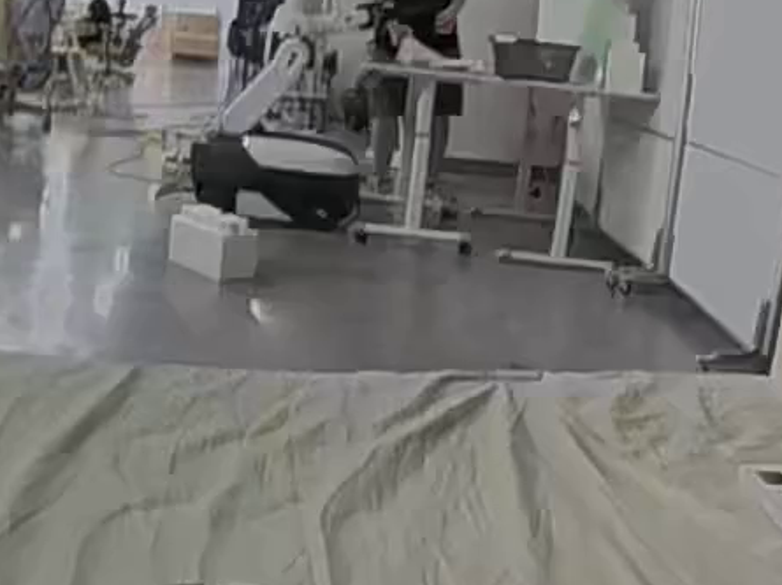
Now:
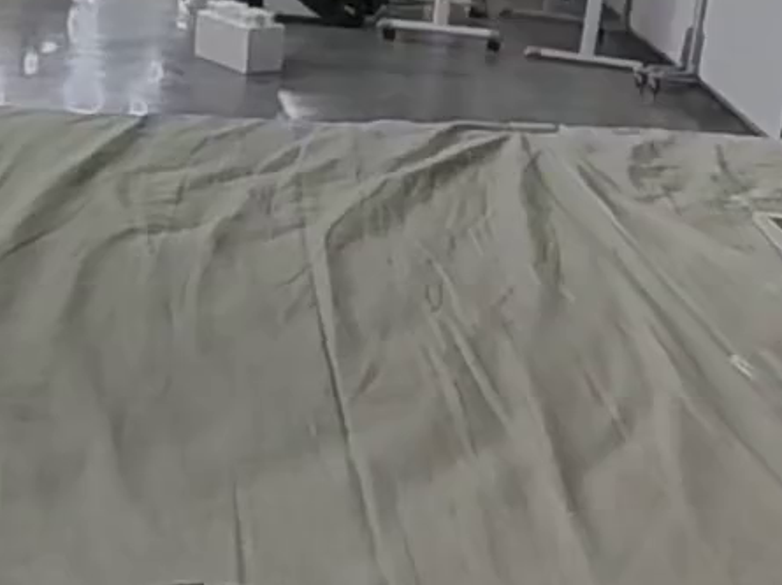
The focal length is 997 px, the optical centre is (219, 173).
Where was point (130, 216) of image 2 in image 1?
[126, 490]
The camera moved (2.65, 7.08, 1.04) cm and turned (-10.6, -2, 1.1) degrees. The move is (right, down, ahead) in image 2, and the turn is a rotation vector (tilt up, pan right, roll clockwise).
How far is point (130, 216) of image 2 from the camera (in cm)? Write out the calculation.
Match in image 1: (126, 490)
Lens distortion: too large to triangulate
Depth ≈ 76.2 cm
